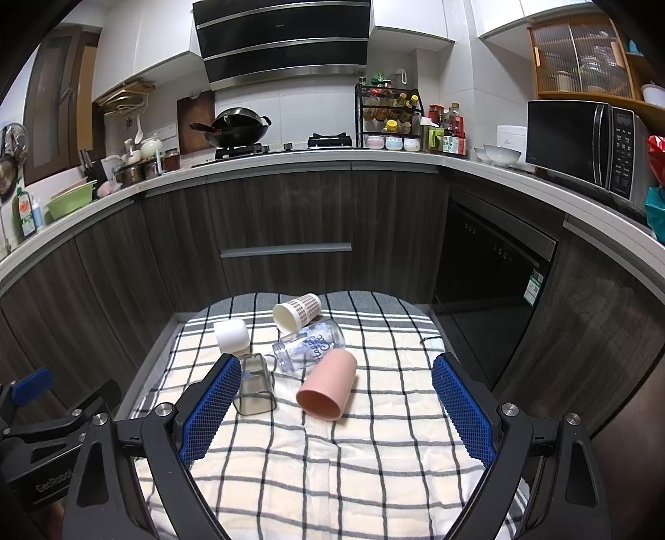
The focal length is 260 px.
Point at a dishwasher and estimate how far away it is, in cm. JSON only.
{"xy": [494, 266], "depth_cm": 67.5}
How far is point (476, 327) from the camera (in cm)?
79.3
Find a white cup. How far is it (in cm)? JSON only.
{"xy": [231, 334], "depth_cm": 46.1}
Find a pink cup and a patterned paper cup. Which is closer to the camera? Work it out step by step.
Pink cup: at (328, 390), depth ≈ 33.8 cm
Patterned paper cup: at (297, 311), depth ≈ 51.4 cm
Compare the depths: 33.8 < 51.4
Closer: pink cup
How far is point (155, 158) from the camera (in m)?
1.13
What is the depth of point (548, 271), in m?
0.44
